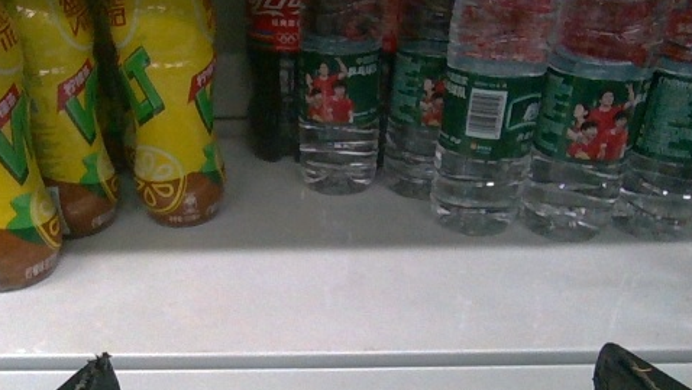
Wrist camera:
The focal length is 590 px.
> Is the cola bottle at (275, 35) inside 70 cm of the manipulator's finger tips?
yep
